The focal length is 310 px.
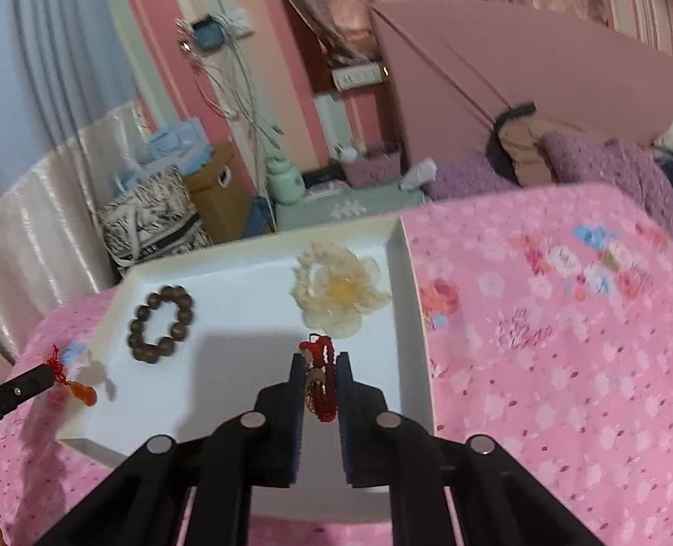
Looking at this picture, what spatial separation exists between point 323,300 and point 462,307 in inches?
4.33

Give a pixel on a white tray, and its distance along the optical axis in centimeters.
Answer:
(243, 353), 24.5 centimeters

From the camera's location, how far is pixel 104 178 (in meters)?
0.62

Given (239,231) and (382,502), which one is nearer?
(382,502)

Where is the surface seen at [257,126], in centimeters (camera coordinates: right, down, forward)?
(-25.0, -47.6, 89.2)

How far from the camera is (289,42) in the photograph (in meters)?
0.72

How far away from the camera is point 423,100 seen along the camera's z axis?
75.8 centimetres

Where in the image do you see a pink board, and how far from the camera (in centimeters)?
[517,78], 70.7 centimeters

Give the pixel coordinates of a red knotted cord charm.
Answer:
(83, 392)

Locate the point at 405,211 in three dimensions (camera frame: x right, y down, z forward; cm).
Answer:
(7.6, -6.7, 32.7)

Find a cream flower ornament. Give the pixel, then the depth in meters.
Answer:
(340, 292), 0.240 meters

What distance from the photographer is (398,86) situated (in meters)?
0.74

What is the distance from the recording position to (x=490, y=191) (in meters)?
0.71

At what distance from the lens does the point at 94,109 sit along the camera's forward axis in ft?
1.87

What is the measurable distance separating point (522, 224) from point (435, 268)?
0.367ft

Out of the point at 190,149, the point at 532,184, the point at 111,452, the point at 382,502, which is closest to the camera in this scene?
the point at 382,502

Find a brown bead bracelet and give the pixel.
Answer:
[160,326]

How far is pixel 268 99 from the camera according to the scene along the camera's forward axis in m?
0.84

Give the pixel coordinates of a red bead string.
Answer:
(318, 393)

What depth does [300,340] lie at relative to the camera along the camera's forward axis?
24.3cm

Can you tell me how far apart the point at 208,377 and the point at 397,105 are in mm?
835

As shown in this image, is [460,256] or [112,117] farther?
[112,117]

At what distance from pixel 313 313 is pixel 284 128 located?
0.85 metres
